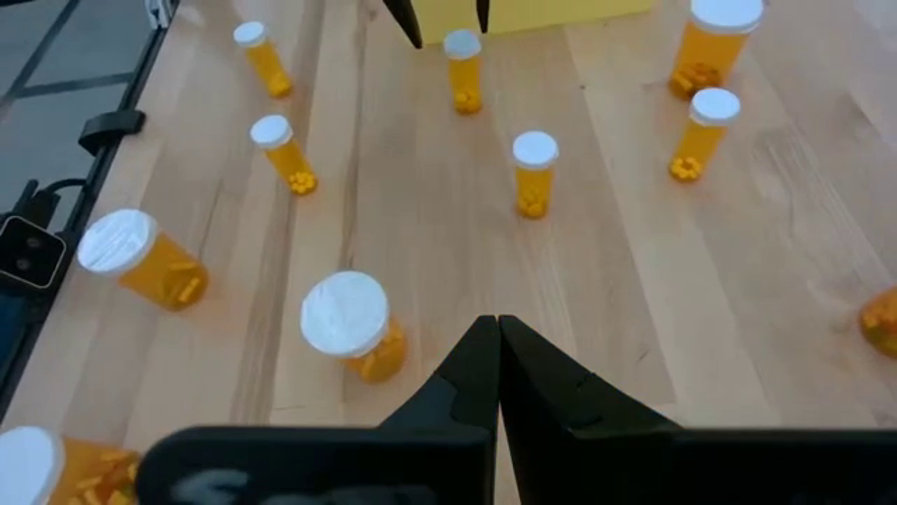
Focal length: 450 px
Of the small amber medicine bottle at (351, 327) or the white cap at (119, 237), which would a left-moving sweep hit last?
The white cap.
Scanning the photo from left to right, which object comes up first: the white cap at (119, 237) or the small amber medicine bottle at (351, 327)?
The white cap.
